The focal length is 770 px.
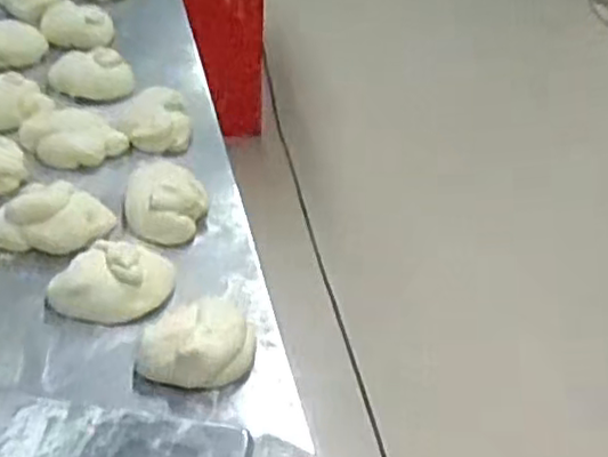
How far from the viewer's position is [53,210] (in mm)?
892

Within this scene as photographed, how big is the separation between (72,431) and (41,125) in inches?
21.13

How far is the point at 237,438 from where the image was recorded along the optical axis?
581 mm

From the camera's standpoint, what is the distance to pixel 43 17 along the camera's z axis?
4.175 ft

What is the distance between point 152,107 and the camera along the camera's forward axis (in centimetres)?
105.1

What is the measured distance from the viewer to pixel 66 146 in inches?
38.87

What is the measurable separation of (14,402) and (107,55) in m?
0.664

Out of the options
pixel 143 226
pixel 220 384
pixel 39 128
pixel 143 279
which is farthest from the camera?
pixel 39 128

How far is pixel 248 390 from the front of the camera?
760 millimetres

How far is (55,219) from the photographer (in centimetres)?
88.2

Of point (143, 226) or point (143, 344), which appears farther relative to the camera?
point (143, 226)

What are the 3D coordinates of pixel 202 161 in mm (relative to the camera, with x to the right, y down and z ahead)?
(-135, -89, 1019)

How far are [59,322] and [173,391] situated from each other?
0.152m

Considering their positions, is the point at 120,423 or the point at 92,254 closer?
the point at 120,423

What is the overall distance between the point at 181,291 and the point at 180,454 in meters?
0.288

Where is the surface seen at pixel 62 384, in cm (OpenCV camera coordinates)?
(-23.3, 15.0, 74.5)

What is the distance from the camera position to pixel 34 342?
769mm

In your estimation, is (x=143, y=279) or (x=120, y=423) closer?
(x=120, y=423)

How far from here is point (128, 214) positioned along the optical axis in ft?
3.000

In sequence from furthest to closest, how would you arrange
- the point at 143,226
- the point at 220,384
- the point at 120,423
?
the point at 143,226 > the point at 220,384 > the point at 120,423

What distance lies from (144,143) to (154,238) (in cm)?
18.6

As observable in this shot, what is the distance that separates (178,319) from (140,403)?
0.087m

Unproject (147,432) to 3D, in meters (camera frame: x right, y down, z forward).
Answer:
(-0.114, 0.148, 0.566)
